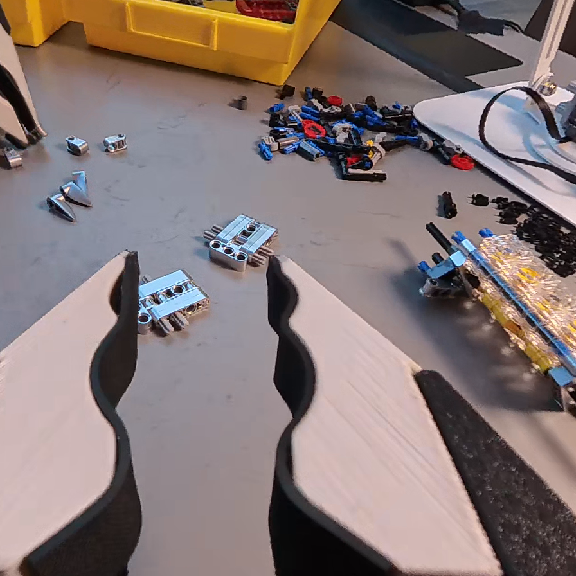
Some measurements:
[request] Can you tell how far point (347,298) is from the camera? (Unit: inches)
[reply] It's about 11.0 in away.
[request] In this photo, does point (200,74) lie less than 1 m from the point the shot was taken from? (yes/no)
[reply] yes
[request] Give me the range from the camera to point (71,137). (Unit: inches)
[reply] That's 13.3 in.
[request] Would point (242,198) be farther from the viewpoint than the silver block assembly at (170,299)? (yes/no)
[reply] yes
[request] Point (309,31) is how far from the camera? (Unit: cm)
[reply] Estimated at 48.0 cm.
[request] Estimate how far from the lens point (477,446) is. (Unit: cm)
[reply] 8.4 cm.
